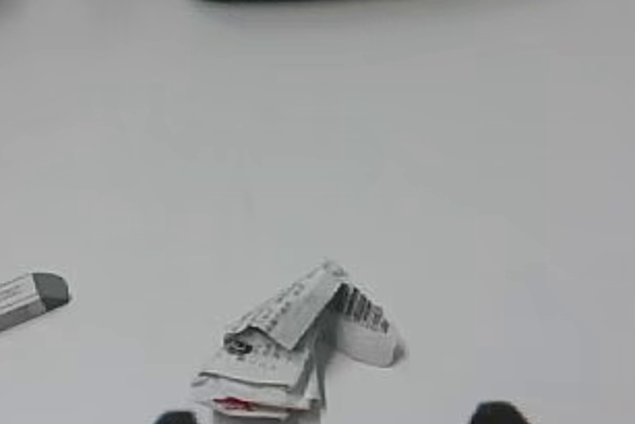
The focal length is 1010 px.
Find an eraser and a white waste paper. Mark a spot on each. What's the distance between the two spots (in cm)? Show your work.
Eraser: at (34, 294), depth ≈ 39.5 cm
White waste paper: at (263, 375), depth ≈ 36.4 cm
Offset in the image plane ≈ 9.6 cm
Depth offset = 39.5 − 36.4 = 3.1 cm
Total distance = √(offset in the image plane² + depth offset²) = √(9.6² + 3.1²) = 10.1 cm
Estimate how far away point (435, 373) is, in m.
0.368
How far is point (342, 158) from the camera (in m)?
0.437
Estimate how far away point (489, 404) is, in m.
0.357
